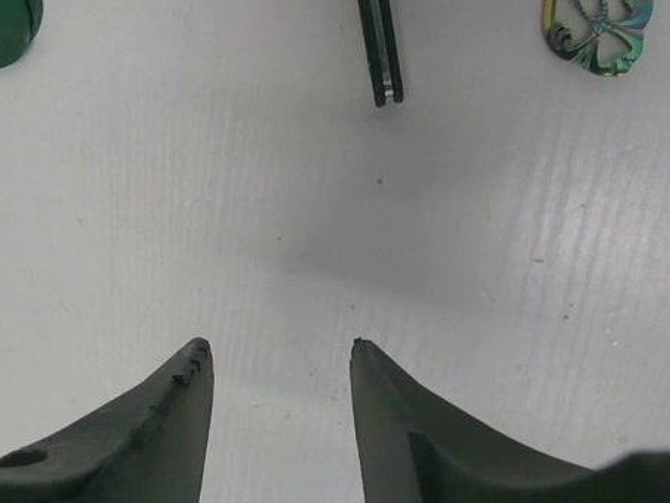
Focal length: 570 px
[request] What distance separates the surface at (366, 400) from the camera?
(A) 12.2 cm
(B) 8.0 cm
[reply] A
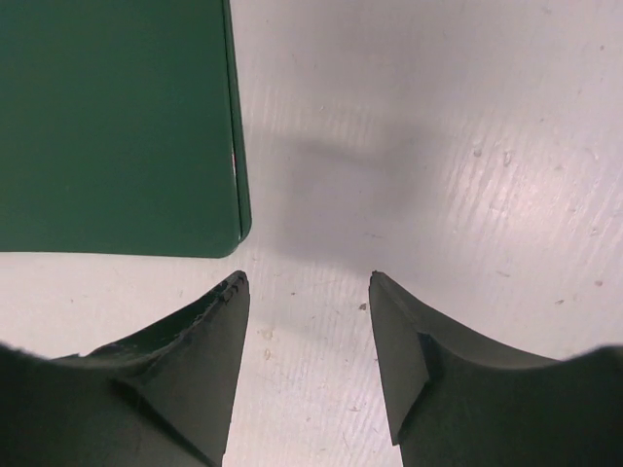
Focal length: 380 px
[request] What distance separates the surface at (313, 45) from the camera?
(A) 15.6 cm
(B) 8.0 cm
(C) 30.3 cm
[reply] A
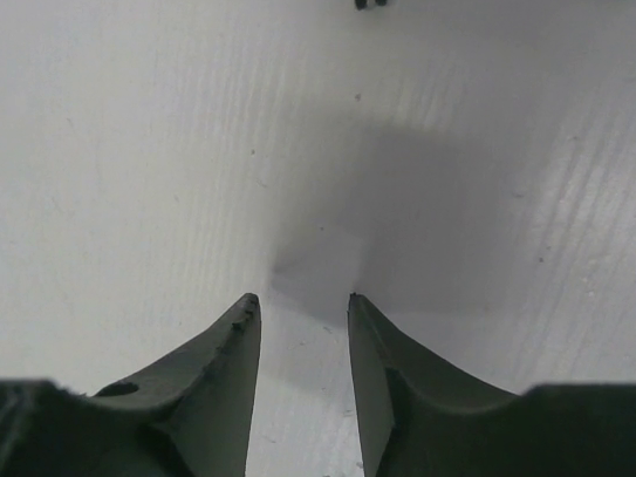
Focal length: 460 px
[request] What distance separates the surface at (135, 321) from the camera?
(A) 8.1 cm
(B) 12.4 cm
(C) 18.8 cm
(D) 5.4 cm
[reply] C
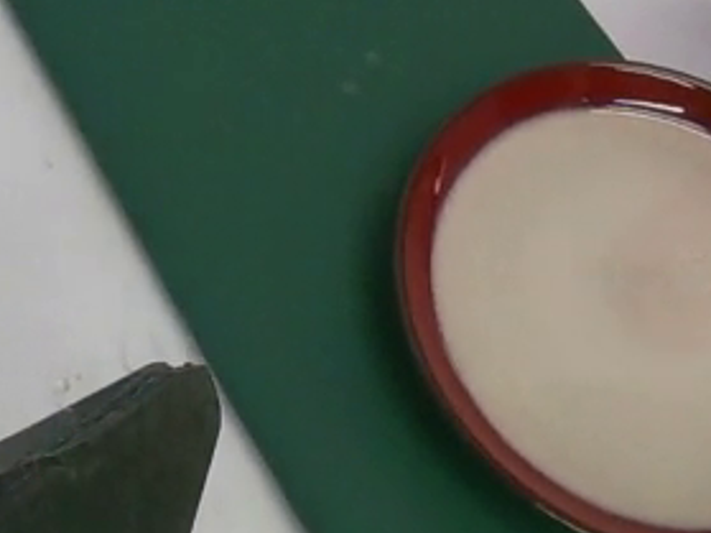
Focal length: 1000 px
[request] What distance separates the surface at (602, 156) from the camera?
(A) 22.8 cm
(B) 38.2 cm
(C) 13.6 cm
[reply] B
